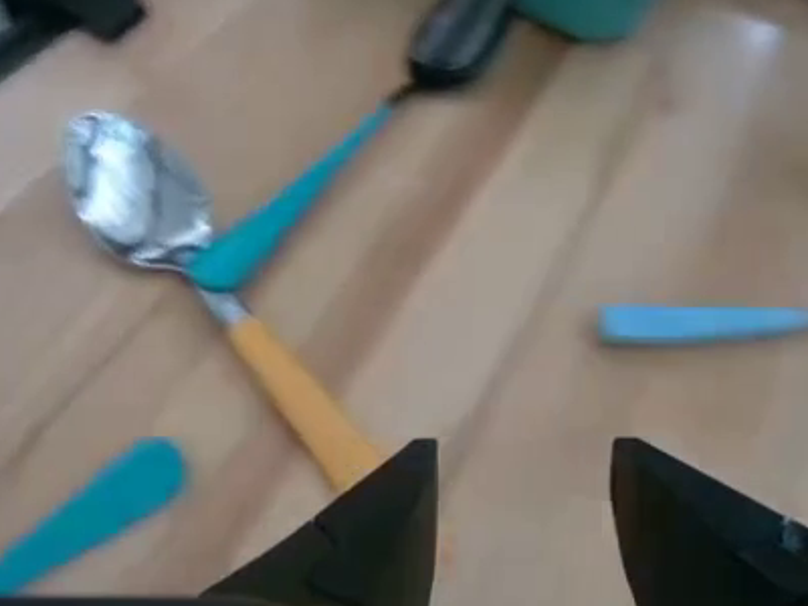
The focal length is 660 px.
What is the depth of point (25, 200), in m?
0.237
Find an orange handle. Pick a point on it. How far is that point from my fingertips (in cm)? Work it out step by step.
Where the fingertips would meet: pixel (524, 463), depth ≈ 10.9 cm
Orange handle: pixel (342, 449), depth ≈ 20.6 cm
Forward = object depth − fingertip depth = 20.6 − 10.9 = 9.7 cm
Right of the fingertips ≈ -4.8 cm
Down from the fingertips ≈ 1.2 cm
Straight-line distance = √(forward² + right² + down²) = √(9.7² + (-4.8)² + 1.2²) = 10.9 cm
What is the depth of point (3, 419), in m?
0.200
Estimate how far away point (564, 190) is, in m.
0.280
